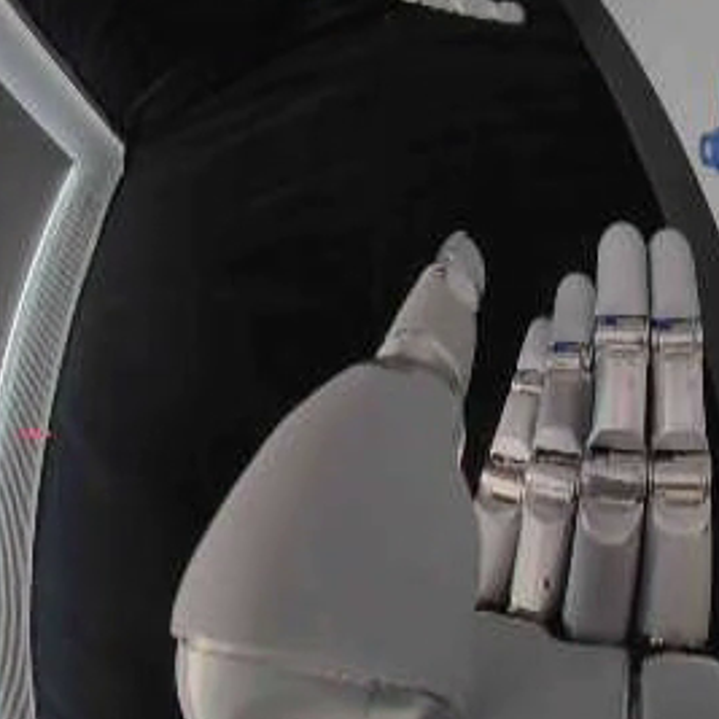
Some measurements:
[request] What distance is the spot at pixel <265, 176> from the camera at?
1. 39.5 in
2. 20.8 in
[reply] 1
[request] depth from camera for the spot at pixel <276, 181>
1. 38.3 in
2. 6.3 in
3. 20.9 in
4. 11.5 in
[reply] 1
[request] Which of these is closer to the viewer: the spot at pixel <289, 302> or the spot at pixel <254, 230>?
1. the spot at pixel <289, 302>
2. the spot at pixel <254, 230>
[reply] 1
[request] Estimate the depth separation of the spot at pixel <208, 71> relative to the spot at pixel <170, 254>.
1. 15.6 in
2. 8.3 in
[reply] 1
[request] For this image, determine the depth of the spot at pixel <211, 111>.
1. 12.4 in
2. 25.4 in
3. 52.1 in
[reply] 3
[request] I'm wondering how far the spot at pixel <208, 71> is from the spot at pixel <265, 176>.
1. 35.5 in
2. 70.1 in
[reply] 1
